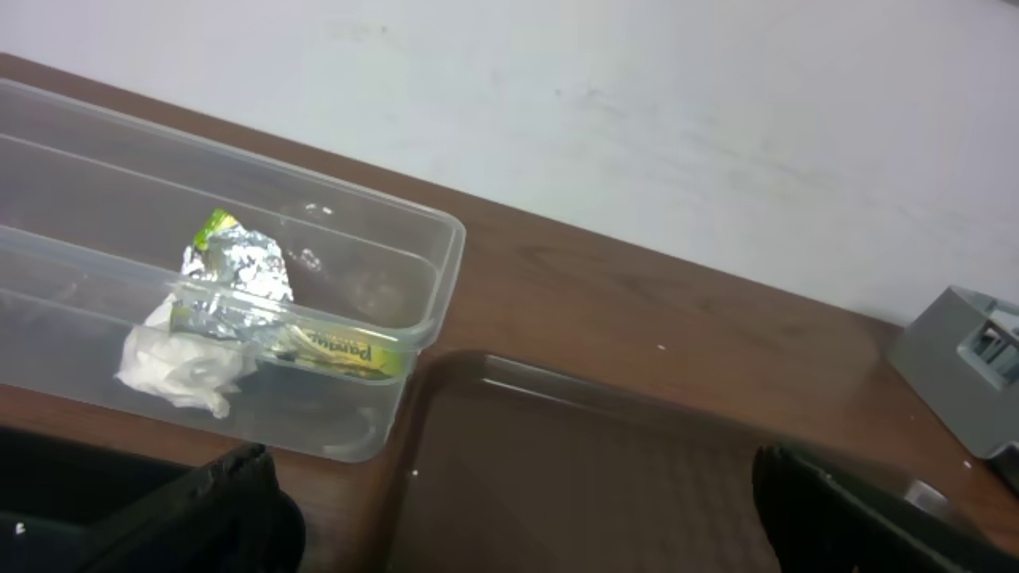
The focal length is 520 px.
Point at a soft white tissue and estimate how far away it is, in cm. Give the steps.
Position in the image: (179, 366)
Edges: (133, 330), (238, 390)
Size in the image = √((238 - 133)² + (390 - 330)²) = 121 px
Actual size ≈ 6.4 cm
Distance = focal length · actual size / size in the image = 520 · 6.4 / 121 = 27.5 cm
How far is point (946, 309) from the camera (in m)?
0.54
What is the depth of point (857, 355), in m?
0.57
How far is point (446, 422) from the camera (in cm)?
30.9
